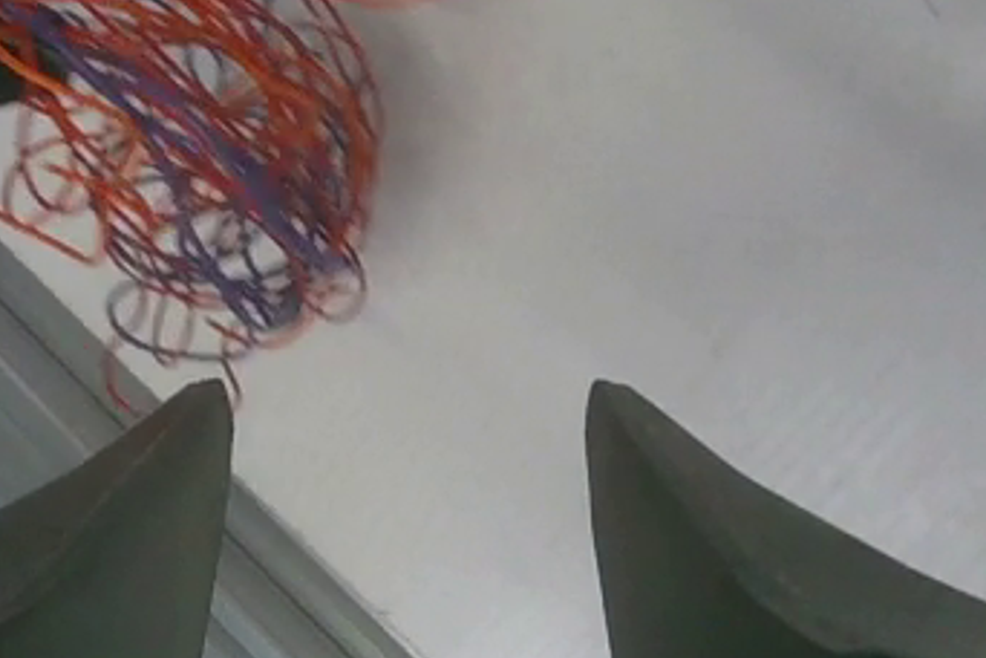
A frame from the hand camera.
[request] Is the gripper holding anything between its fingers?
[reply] No, there is nothing held between the gripper's fingers.
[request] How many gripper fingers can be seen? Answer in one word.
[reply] Two
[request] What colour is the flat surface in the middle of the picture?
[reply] The surface is white or very pale grey.
[request] I need to know whether the spot at pixel (191, 122) is less than 200mm from the hand's fingertips. Reply YES or NO.
[reply] YES
